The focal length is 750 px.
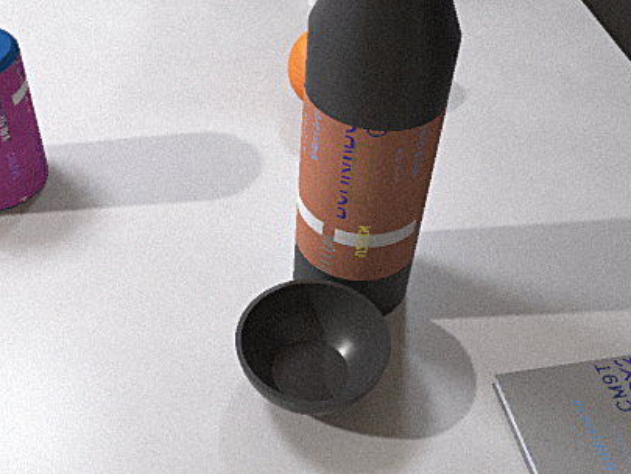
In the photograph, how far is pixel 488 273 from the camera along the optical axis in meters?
0.506

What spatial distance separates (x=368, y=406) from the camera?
0.429 m

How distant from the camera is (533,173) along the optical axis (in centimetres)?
58.4

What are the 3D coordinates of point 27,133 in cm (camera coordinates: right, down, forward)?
(-19.2, -6.9, 49.8)

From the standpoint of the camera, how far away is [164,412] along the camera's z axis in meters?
0.418

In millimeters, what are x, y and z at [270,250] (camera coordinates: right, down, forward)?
(-31, 9, 510)

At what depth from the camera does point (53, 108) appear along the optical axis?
606 mm

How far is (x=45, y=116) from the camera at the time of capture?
1.964 feet

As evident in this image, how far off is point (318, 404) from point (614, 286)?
9.42 inches

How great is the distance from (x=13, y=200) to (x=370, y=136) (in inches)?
10.98

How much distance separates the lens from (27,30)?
0.687m

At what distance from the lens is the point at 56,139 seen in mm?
579

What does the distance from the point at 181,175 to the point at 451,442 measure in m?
0.276

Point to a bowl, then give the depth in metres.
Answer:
(312, 345), 0.451 metres

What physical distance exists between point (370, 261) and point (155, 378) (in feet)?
0.461
